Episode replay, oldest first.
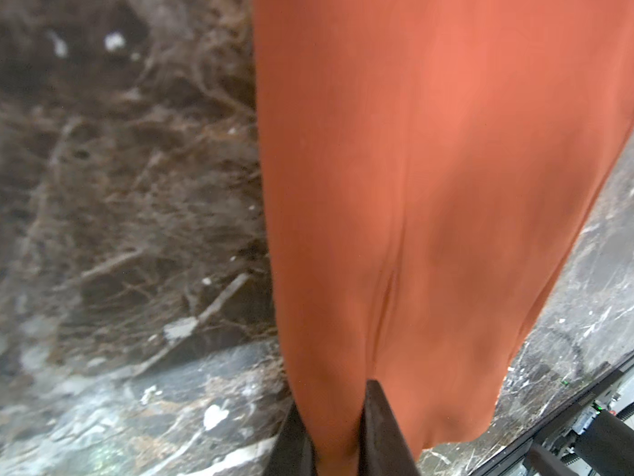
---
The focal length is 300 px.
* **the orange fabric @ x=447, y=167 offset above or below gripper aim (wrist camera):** Up: 2.3 inches.
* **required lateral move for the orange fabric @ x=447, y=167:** Right.
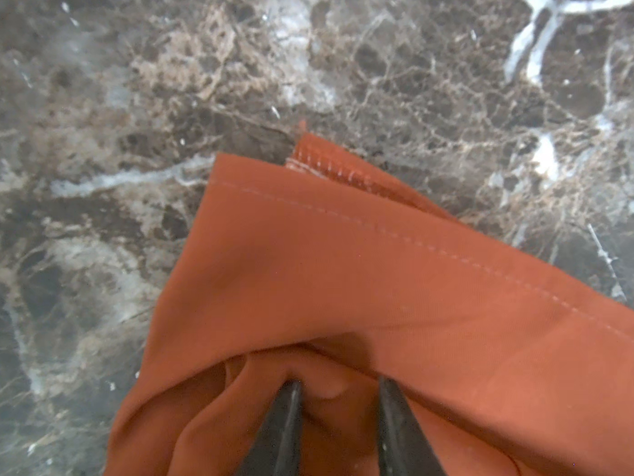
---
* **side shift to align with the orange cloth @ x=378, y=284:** Right: 0.5 inches.
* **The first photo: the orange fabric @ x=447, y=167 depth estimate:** 3.9 inches.
